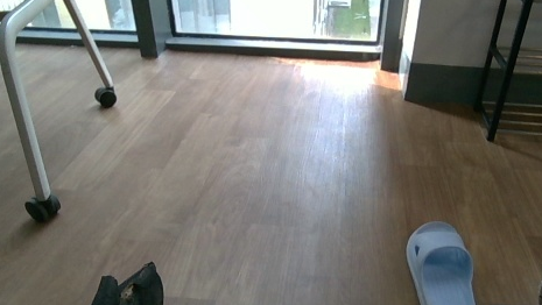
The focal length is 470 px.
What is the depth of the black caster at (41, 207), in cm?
89.3
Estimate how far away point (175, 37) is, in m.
1.788
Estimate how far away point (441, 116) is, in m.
1.287
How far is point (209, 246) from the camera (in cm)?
83.9
